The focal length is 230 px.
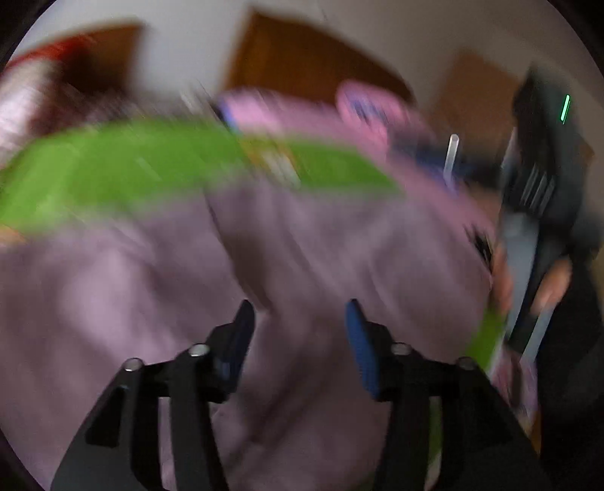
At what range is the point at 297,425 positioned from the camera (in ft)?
0.415

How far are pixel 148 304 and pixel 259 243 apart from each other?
0.119 meters

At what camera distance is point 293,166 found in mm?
411

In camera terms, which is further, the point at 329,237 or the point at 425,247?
the point at 425,247

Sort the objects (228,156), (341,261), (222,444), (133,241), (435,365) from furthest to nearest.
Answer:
(228,156)
(341,261)
(133,241)
(222,444)
(435,365)

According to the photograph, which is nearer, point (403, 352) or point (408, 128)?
point (403, 352)

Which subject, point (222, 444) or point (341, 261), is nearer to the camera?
point (222, 444)

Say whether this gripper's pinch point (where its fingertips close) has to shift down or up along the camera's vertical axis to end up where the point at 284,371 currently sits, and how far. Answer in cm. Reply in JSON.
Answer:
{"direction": "down", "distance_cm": 5.3}

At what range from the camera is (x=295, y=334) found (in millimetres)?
176

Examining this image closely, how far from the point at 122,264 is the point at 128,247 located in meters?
0.016

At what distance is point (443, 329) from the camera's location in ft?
0.785

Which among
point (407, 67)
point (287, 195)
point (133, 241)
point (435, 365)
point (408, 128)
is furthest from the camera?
point (407, 67)

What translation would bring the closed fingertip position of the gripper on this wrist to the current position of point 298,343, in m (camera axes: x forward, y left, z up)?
(0.041, 0.002, -0.038)

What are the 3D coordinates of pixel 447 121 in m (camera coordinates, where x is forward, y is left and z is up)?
(2.043, -1.736, 1.523)

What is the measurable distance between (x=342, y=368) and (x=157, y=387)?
146 mm

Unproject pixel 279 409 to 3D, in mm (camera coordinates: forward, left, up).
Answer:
(131, 14, -107)

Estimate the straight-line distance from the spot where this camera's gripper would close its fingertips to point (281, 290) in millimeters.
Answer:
71

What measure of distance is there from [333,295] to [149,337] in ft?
0.533

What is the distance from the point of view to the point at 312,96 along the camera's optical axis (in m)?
1.312

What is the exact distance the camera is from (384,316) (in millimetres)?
222

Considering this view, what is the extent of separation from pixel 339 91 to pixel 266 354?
174.3cm

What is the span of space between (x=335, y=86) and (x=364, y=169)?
120.4cm

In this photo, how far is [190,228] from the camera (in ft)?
0.647

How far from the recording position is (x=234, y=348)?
0.261ft

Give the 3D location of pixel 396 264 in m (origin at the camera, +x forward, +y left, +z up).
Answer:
(0.286, -0.124, -0.019)

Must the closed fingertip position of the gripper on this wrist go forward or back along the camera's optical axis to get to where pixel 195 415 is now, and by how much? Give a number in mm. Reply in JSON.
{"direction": "back", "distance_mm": 86}

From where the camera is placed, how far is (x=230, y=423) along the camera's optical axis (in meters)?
0.113
